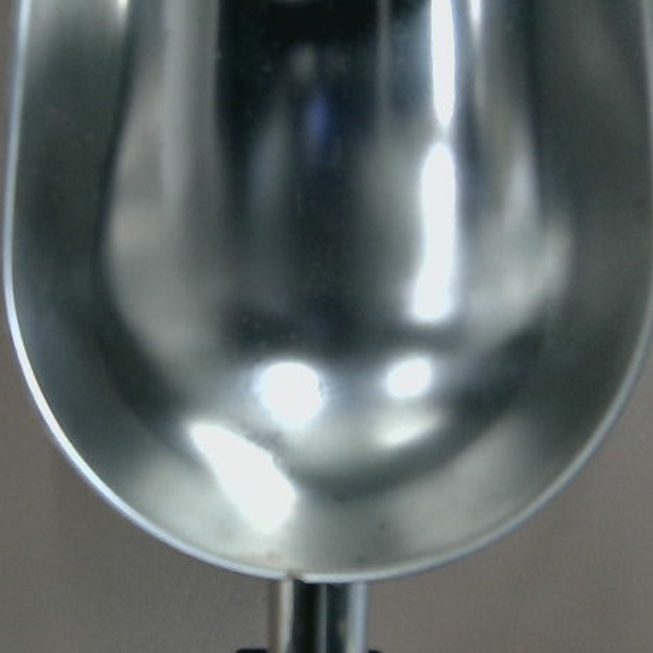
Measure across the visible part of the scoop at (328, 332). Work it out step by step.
True span ≈ 12.3 cm
Edges: (12, 332), (647, 332)
Apparent span = 647 - 12 = 635 px
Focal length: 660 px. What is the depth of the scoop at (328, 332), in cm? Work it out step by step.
Distance = focal length · true span / apparent span = 660 · 12.3 / 635 = 12.8 cm
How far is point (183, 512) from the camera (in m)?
0.116
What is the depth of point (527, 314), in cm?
13.1
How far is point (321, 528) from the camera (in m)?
0.113
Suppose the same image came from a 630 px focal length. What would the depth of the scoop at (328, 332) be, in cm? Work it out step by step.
Distance = focal length · true span / apparent span = 630 · 12.3 / 635 = 12.2 cm
